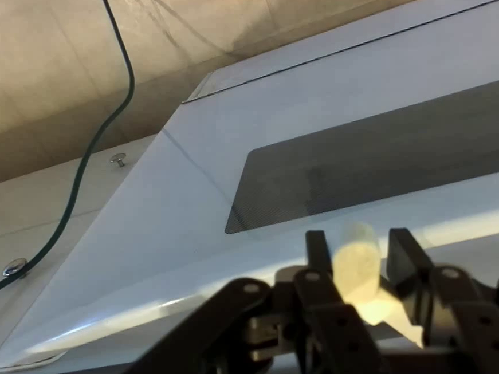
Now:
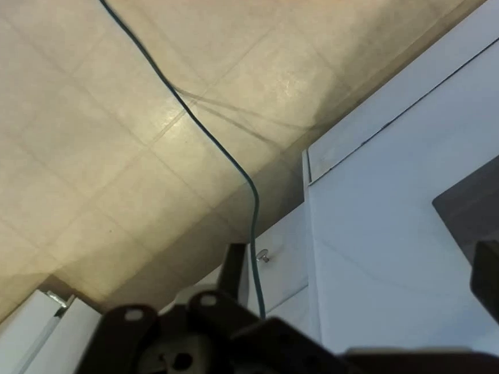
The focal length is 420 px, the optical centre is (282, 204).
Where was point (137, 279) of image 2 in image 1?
[0, 139]
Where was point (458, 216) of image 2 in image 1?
[256, 171]
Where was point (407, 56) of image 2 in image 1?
[344, 19]
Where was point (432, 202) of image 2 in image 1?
[250, 152]
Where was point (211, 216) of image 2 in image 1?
[97, 104]
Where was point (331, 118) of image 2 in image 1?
[250, 51]
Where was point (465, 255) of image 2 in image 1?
[232, 207]
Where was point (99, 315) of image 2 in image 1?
out of view
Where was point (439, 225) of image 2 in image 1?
[238, 173]
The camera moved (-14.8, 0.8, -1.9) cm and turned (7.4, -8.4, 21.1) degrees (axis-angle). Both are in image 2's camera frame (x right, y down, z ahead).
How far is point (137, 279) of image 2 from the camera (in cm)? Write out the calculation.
Match in image 1: (0, 139)
Lens distortion: small
Without the rotation = (0, 139) rotated by (-7.4, 8.4, -21.1) degrees = (85, 282)
Shift in x = 85 - 137 = -52 px
Pixels from centre = 85 - 282 = -197 px
Depth = (focal length * move right - pixels from centre * move ahead) / shift = (420 * (-14.8) - (-197) * (-1.9)) / (-52) = (-6216 - 374.3) / (-52) = -6590.3 / (-52) = 126.7 cm
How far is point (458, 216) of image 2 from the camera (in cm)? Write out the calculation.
Match in image 1: (256, 171)
Lens distortion: small
Without the rotation = (256, 171) rotated by (-7.4, 8.4, -21.1) degrees = (316, 225)
Shift in x = 316 - 458 = -142 px
Pixels from centre = 316 - 282 = 34 px
Depth = (focal length * move right - pixels from centre * move ahead) / shift = (420 * (-14.8) - 34 * (-1.9)) / (-142) = (-6216 - (-64.6)) / (-142) = -6151.4 / (-142) = 43.3 cm
